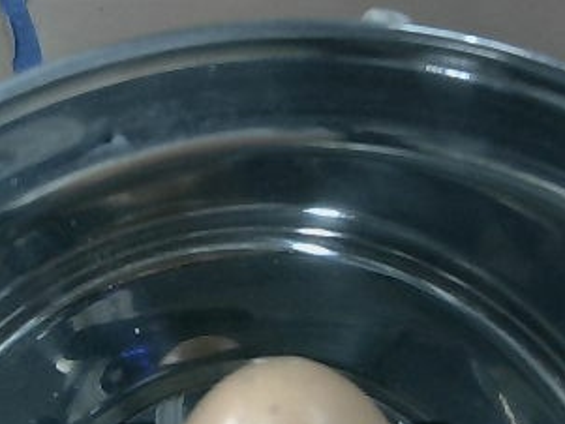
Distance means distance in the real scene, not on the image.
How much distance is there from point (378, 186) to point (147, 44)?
0.057m

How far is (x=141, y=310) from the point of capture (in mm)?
200

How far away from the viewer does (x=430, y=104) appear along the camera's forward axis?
0.168 metres

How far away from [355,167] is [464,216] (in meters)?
0.026

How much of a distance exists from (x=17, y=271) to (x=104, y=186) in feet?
0.090

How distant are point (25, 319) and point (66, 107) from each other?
57mm

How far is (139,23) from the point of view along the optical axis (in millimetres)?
281

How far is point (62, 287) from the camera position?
0.610ft

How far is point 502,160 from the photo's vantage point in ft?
0.567

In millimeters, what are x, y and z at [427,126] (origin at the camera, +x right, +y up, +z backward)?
(28, 17, -170)

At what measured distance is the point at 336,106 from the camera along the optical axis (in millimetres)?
167

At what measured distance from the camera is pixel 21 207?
0.162 metres

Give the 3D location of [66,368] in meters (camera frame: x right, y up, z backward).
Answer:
(-0.050, -0.036, -0.200)

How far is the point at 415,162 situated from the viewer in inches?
6.89

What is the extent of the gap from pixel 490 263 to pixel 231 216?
0.184ft

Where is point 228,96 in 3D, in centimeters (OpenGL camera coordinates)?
(-1.0, 2.1, -16.0)

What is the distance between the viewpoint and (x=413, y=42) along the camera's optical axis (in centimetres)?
16.2

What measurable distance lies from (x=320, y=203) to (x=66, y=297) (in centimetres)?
5.9
